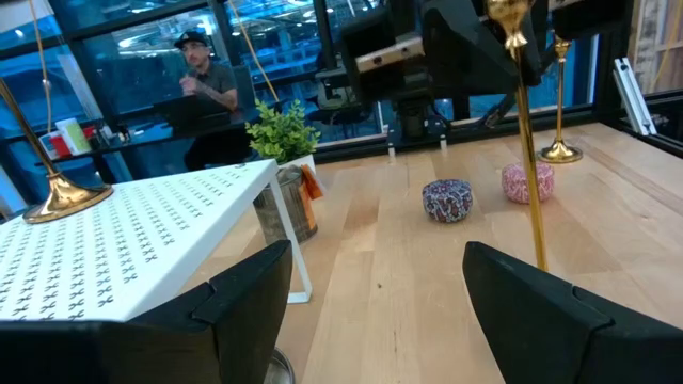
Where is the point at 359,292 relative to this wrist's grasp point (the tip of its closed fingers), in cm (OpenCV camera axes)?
(0.5, 8.4, 25.6)

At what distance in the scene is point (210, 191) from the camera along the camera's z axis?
26.9cm

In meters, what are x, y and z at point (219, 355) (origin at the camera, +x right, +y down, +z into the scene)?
(-0.022, 0.028, 0.060)

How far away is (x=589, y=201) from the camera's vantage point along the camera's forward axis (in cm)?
43.2

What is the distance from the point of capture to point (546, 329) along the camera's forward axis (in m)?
0.069

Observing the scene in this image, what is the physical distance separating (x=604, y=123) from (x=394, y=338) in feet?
2.167

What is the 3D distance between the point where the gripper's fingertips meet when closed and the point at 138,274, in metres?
0.130

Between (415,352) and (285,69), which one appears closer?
(415,352)

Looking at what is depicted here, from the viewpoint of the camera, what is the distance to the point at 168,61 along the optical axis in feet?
11.404

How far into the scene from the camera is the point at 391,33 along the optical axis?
0.235m

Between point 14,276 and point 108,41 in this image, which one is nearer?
point 14,276

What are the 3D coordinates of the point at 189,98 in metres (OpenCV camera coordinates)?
(-1.023, -0.640, 2.264)

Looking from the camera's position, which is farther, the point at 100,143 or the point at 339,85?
the point at 100,143

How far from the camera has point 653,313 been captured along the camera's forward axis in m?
0.272

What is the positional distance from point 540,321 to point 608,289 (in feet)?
1.005

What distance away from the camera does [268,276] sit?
0.083m

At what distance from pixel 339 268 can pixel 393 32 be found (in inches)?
10.57

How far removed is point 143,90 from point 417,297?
13.399 feet

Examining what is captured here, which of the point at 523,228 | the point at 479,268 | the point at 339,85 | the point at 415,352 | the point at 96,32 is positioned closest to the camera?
the point at 479,268

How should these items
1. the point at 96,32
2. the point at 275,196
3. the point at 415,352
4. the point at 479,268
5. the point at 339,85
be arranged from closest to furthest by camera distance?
1. the point at 479,268
2. the point at 415,352
3. the point at 275,196
4. the point at 339,85
5. the point at 96,32

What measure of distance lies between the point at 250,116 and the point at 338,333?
206.0 centimetres

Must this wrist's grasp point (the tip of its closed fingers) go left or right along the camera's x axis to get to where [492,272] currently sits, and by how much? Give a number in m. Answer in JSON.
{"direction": "right", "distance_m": 0.028}

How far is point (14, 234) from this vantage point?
271mm

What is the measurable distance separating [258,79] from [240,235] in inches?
128.50

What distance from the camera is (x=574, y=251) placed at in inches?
13.94

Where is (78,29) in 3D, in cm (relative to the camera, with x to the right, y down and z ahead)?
(-267.7, -167.5, 343.7)

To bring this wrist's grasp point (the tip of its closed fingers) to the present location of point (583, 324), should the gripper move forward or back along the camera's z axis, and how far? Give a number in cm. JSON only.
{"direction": "back", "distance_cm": 5.0}
